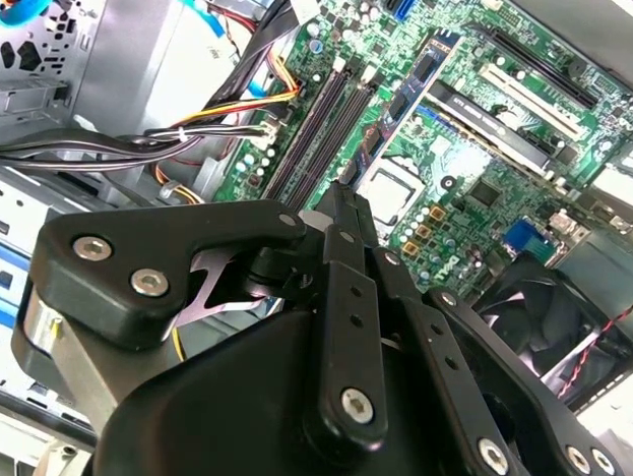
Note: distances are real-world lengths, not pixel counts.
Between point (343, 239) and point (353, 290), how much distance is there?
0.031 m

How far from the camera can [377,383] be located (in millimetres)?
69

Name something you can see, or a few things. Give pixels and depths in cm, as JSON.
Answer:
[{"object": "processor", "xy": [396, 184], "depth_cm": 31.8}, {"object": "fan", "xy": [537, 310], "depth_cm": 24.6}]

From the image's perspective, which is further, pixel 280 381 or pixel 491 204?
pixel 491 204

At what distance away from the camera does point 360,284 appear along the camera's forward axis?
96mm

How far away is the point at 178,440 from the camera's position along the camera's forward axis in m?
0.054

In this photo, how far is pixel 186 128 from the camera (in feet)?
0.859

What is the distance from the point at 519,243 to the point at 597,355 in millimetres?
132

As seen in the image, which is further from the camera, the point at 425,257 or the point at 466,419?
the point at 425,257

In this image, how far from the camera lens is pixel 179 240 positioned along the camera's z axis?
0.282 feet

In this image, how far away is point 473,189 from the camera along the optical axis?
31.9 cm

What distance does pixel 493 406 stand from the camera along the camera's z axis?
0.318ft

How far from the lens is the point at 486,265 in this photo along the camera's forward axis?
0.347 metres

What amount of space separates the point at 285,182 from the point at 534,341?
0.678ft

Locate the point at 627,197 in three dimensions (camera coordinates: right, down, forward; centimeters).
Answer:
(21.0, -2.7, 27.0)

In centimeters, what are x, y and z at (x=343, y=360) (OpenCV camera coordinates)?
(0.5, 2.1, 7.1)

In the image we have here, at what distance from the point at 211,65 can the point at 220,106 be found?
3.10 inches

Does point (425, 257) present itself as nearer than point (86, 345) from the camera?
No
